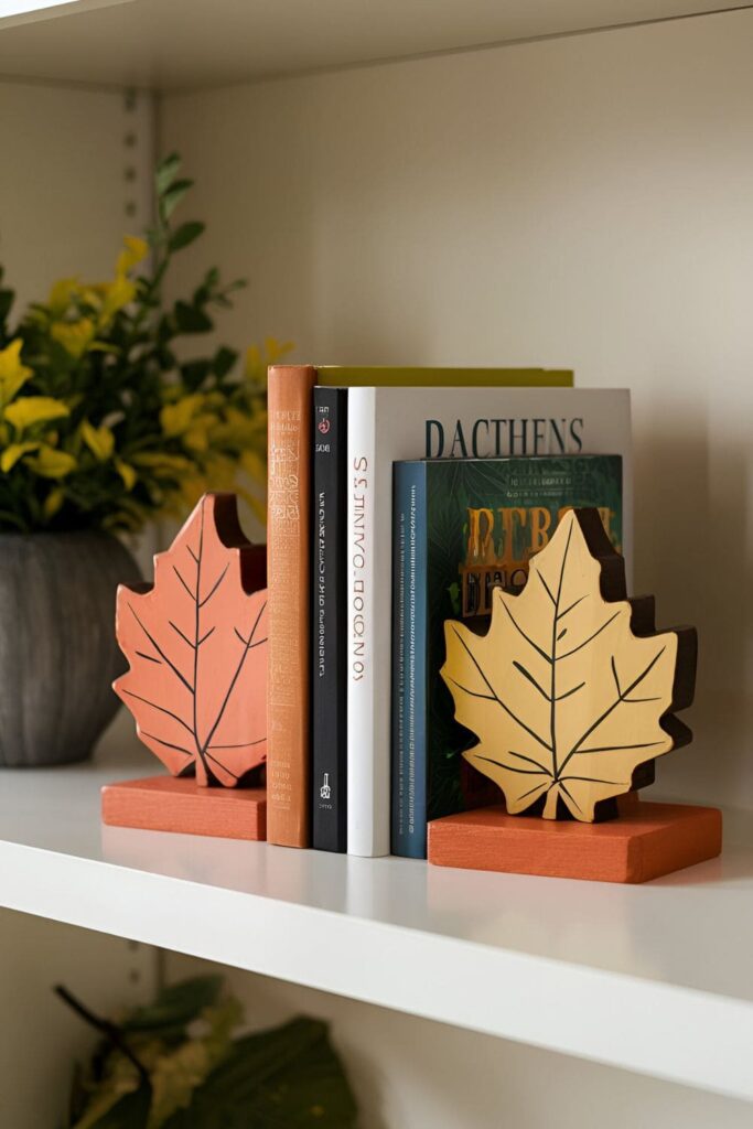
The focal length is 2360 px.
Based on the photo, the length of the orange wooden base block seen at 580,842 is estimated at 14cm.
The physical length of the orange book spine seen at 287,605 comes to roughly 24cm.
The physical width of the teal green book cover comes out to 11cm.
